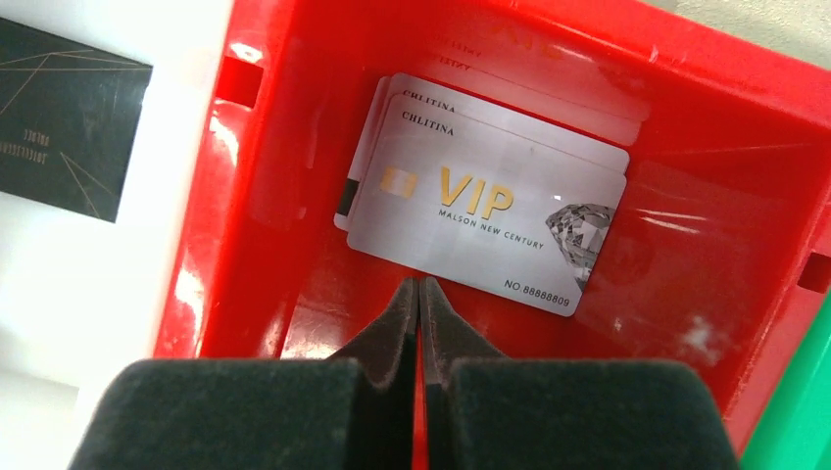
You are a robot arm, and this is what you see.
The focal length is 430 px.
<question>Which is nearer to bumping into the top border of the picture: the black card at (73, 87) or the silvery-white VIP card at (486, 210)?</question>
<answer>the black card</answer>
<question>To get the black card at (73, 87) more centred, should the arm rotate the camera a bit left?</question>
<answer>yes</answer>
<question>In pixel coordinates where y counts downward from the top row, which of the black card at (73, 87) or the silvery-white VIP card at (486, 210) has the smaller y value?</question>
<answer>the black card</answer>
<question>The arm must reach the silvery-white VIP card at (486, 210), starting from the black card at (73, 87); which direction across the image is that, right or left?</question>
<answer>right</answer>
